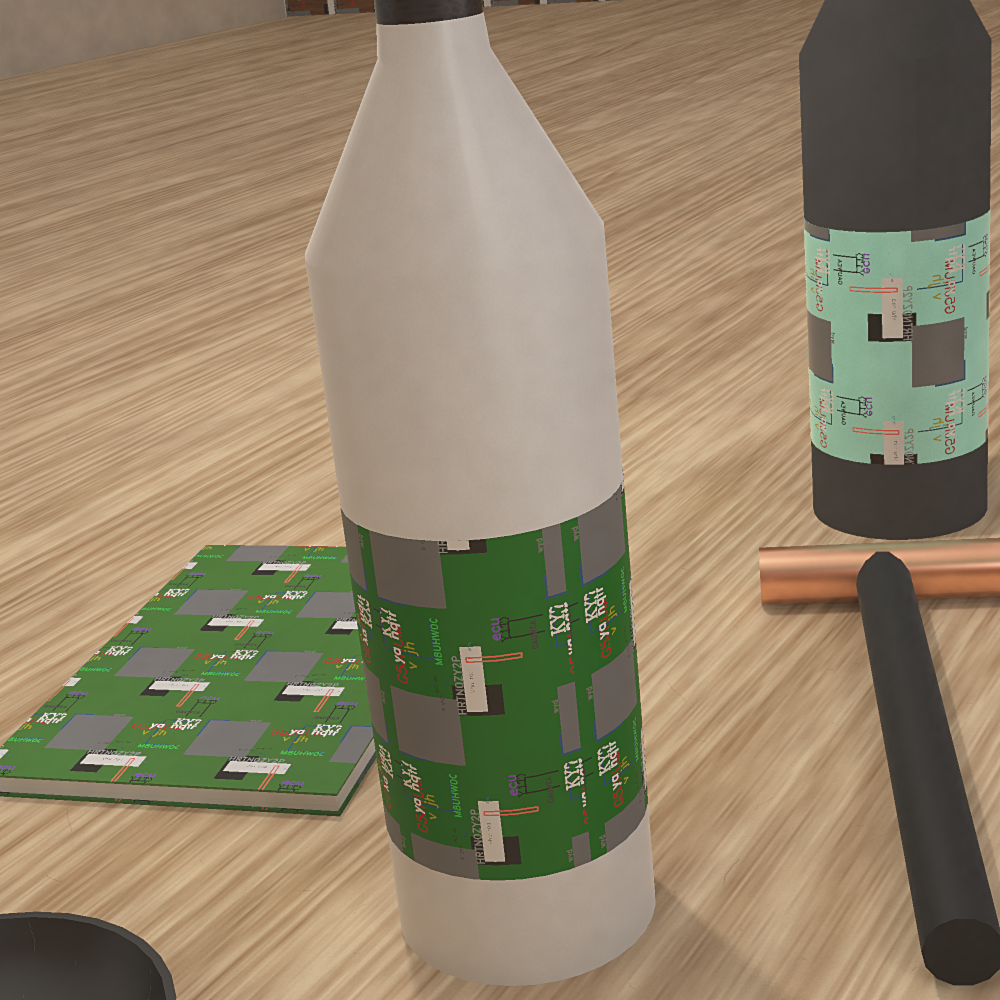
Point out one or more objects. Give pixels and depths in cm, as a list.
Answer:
- book (214, 695): 71.6 cm

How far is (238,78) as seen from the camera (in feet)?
9.80

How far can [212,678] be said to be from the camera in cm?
73.2

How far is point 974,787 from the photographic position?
610mm

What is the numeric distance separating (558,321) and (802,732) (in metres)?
0.27

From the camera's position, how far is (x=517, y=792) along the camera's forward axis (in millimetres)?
503

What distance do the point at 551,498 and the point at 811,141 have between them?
0.37m

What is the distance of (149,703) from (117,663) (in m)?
0.05

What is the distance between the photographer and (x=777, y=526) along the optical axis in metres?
0.85

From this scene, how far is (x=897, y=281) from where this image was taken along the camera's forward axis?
2.539 feet

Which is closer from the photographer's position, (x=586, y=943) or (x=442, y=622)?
(x=442, y=622)

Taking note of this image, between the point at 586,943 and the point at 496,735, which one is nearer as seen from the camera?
the point at 496,735

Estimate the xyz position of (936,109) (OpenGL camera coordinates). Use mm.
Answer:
(196, 175, -745)

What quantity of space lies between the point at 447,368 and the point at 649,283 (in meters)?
0.91

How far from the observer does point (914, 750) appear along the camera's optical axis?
0.59 meters

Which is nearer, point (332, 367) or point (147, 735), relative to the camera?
point (332, 367)

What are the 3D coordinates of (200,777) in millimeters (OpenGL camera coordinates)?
(-118, -109, -652)

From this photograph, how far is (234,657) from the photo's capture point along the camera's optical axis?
749 millimetres
